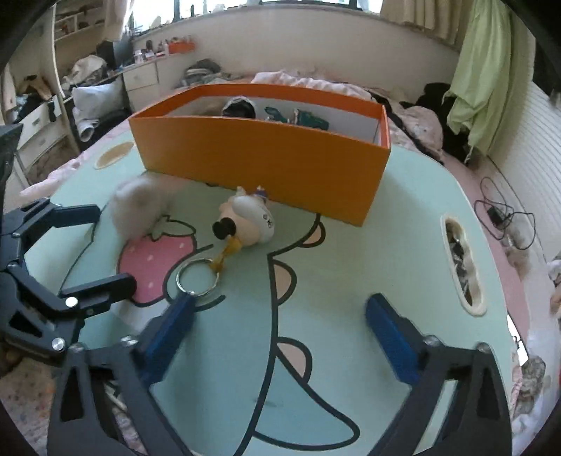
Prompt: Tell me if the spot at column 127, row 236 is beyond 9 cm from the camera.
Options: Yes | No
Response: Yes

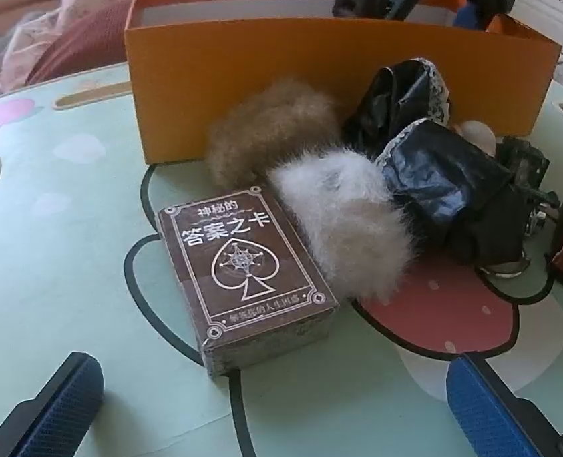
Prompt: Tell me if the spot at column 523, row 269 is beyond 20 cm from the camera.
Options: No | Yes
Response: No

